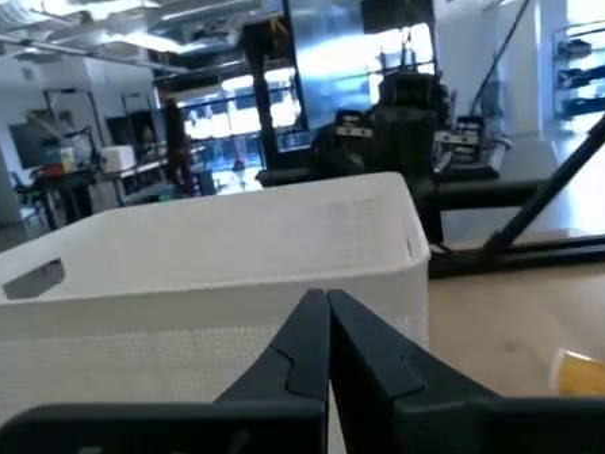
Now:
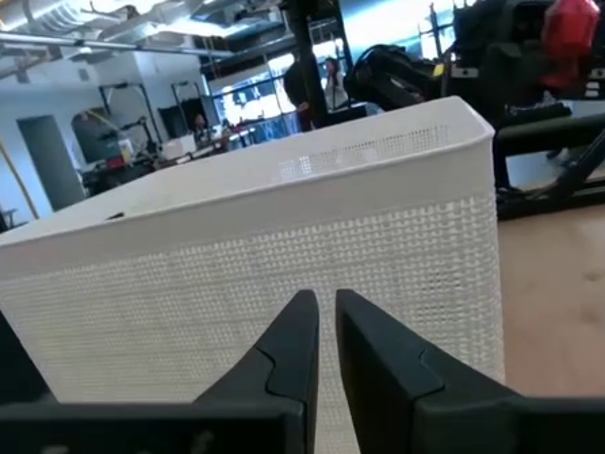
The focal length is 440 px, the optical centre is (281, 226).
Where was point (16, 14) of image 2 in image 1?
out of view
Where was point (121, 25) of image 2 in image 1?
[73, 29]
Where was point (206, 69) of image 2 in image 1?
[159, 83]
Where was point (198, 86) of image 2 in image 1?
[149, 99]
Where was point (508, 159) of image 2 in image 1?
[442, 213]
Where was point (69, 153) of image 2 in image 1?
[3, 154]
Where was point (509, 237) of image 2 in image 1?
[440, 299]
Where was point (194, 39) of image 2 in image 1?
[148, 53]
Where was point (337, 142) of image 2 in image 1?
[286, 203]
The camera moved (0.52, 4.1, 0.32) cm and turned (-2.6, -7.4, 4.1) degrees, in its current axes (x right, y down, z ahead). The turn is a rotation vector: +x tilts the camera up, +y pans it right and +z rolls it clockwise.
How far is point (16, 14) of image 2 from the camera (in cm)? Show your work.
Match in image 1: out of view, so can't triangulate
Depth ≈ 394.2 cm
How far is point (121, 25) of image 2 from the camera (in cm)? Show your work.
Match in image 1: (73, 29)
Lens distortion: small
With the camera's turn undone = (73, 29) rotated by (2.6, 7.4, -4.1) degrees = (122, 29)
Parallax in y = 29 - 25 = 4 px, too small to triangulate
Depth ≈ 475.6 cm
